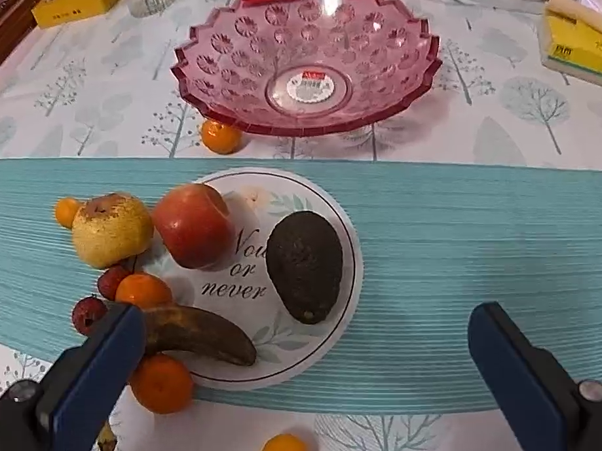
- How wide is the dark avocado seen at (303, 252), so I know how far to open the claw? In m, please.
- about 0.054 m
- Hey, which is nearer the camera, the white plate or the dark avocado seen at (303, 252)?
- the dark avocado
- how far apart the white plate seen at (259, 196) and the dark avocado seen at (303, 252)
In m, please.
- about 0.107 m
